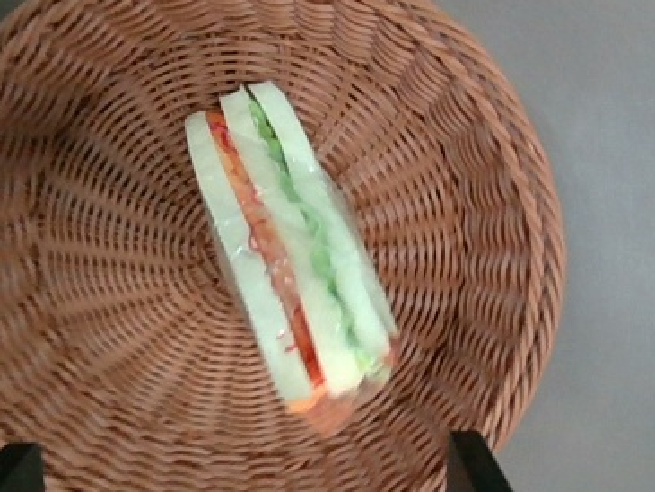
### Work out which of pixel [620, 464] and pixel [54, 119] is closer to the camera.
pixel [54, 119]

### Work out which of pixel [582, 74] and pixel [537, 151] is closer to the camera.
pixel [537, 151]

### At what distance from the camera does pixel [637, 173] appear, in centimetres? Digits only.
35.1

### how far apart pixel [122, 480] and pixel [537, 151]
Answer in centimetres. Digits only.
25.7

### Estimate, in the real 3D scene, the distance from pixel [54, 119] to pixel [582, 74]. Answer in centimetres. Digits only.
26.1

